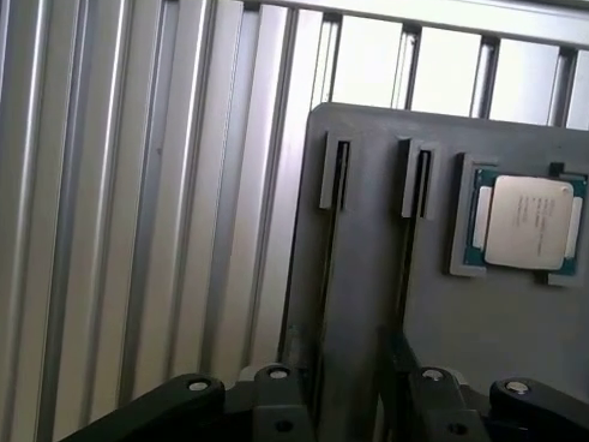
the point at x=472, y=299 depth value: 9 inches
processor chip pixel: x=529, y=220
